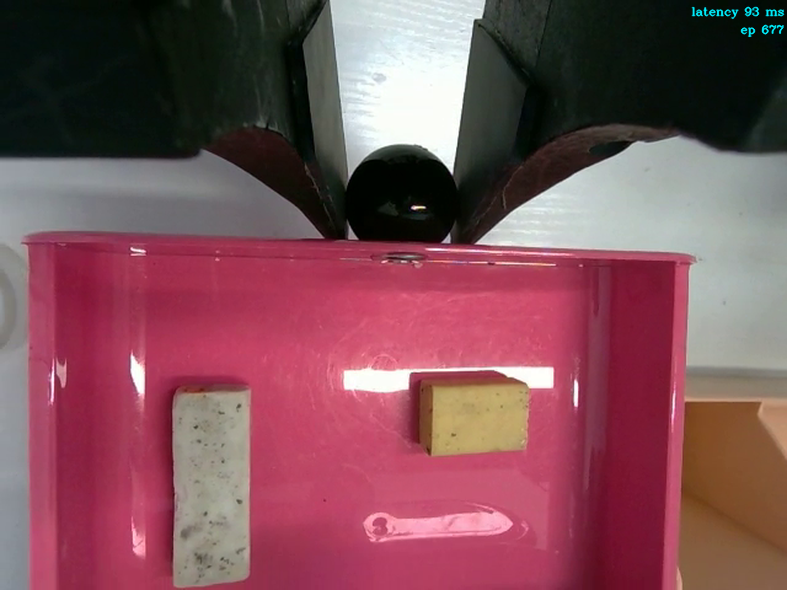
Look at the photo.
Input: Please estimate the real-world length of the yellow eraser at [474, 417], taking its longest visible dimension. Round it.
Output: 3 cm
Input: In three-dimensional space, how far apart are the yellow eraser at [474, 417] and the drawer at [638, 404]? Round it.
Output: 5 cm
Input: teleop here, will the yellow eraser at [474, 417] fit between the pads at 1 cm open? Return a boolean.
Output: false
